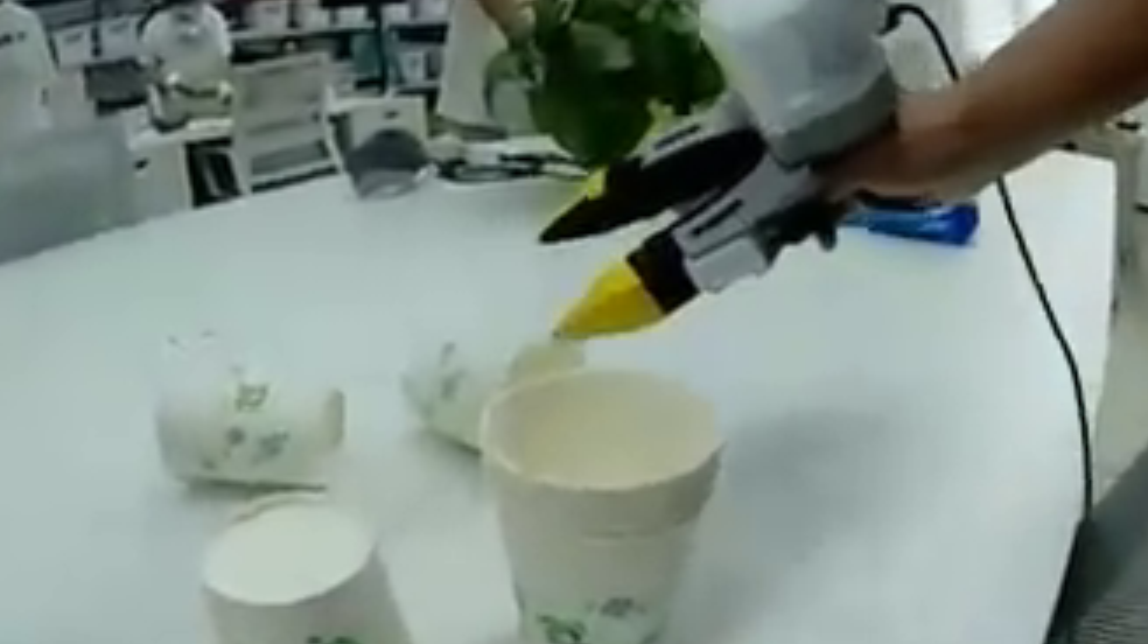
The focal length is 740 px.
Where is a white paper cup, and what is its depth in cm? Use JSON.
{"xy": [232, 428], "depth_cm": 34.8}
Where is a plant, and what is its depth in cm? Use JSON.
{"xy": [610, 57], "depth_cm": 77.7}
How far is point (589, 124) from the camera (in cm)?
85.5
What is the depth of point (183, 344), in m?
0.580
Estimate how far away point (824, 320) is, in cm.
53.9
